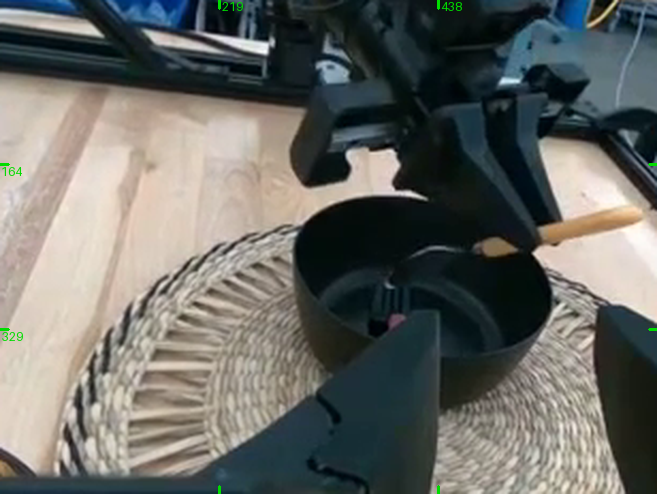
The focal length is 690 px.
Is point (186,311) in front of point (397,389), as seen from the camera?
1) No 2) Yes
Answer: 1) No
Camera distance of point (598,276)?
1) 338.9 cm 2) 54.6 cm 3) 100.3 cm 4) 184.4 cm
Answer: 2) 54.6 cm
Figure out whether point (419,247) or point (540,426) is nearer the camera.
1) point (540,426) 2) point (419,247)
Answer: 1) point (540,426)
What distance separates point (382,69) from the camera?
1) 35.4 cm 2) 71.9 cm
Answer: 1) 35.4 cm
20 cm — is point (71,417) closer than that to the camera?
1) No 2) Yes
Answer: 1) No
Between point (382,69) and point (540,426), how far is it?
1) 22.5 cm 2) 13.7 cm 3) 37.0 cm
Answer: 1) 22.5 cm
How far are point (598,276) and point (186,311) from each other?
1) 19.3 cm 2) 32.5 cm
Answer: 2) 32.5 cm
